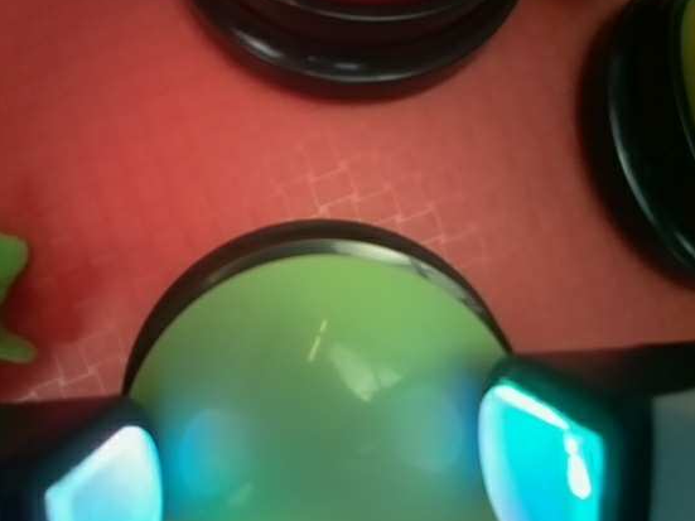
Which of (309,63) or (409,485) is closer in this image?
(409,485)

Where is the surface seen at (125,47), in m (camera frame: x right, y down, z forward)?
(-0.053, -0.052, 0.095)

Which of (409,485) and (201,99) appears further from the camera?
(201,99)

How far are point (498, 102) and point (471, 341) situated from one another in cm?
6.5

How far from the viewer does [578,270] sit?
106 millimetres

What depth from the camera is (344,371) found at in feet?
0.22

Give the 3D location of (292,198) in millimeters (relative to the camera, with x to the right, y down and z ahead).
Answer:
(-13, -15, 99)

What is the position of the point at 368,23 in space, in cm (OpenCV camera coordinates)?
(0.4, -4.6, 8.0)

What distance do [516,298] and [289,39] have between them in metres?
0.08

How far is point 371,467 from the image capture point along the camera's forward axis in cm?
6.8

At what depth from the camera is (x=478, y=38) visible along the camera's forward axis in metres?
0.09

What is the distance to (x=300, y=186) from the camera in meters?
0.10

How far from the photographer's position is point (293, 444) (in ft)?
0.22

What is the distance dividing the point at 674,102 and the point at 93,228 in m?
0.13

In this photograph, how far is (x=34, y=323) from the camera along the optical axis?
91mm

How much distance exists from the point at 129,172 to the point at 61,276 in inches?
1.17

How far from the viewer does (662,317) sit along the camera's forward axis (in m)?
0.11

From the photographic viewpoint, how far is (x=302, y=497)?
2.64 inches

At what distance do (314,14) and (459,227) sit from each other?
0.06 meters

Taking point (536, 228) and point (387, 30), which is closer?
point (387, 30)

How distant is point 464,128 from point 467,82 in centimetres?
1.2
